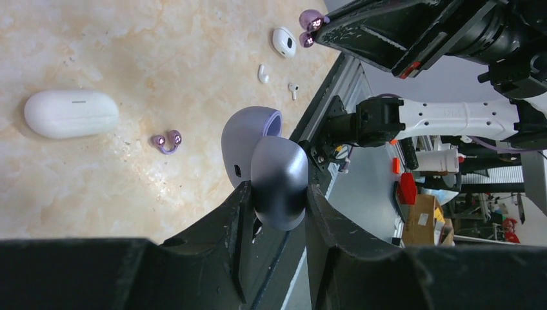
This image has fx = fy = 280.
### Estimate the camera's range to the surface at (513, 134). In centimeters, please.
45.9 cm

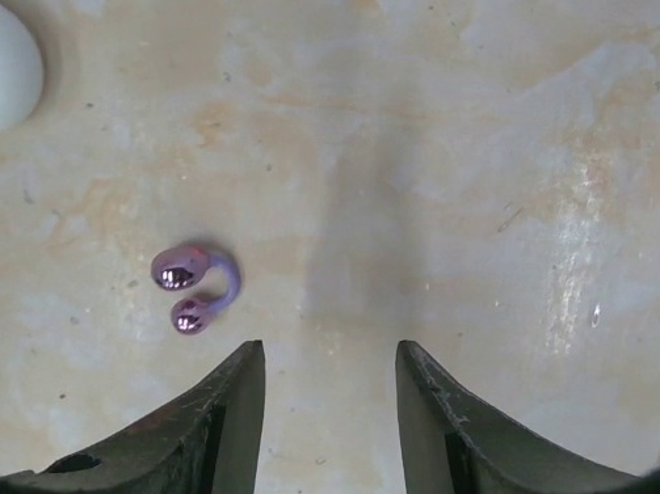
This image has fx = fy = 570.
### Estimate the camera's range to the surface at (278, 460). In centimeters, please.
20.6 cm

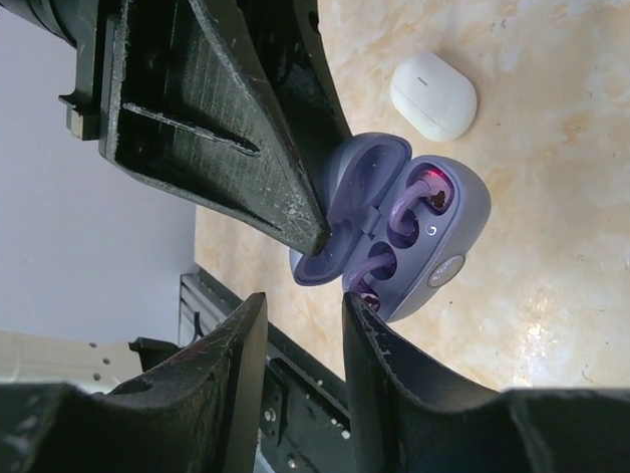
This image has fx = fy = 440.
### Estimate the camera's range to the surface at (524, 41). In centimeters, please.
22.6 cm

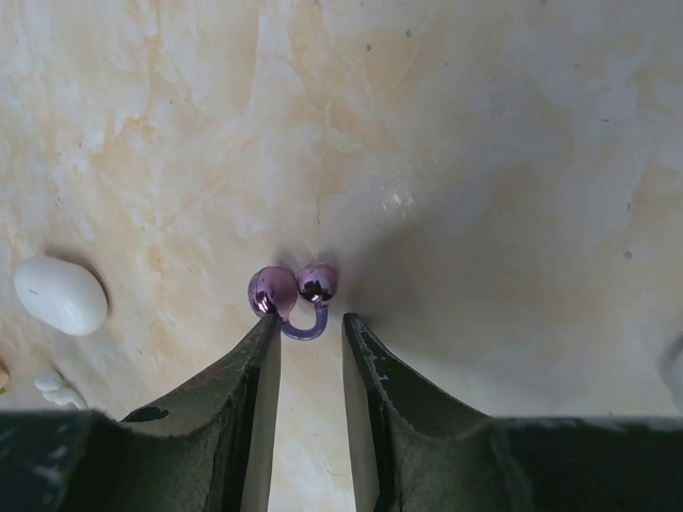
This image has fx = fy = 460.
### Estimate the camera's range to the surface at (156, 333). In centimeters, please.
22.9 cm

